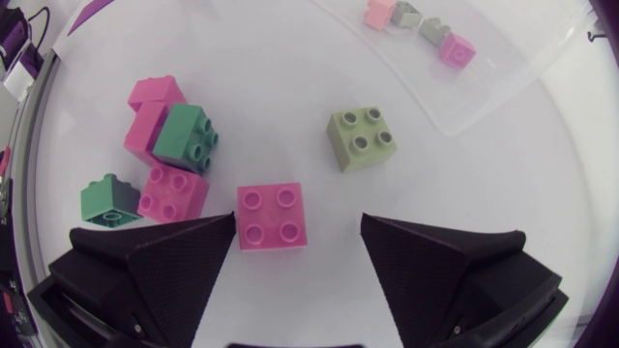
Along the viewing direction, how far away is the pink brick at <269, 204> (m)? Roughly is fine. 0.10 meters from the camera.
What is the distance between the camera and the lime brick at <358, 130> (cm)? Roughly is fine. 12 centimeters or so.
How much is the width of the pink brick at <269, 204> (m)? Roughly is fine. About 0.03 meters.
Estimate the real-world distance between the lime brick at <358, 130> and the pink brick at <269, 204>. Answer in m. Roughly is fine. The distance is about 0.06 meters.
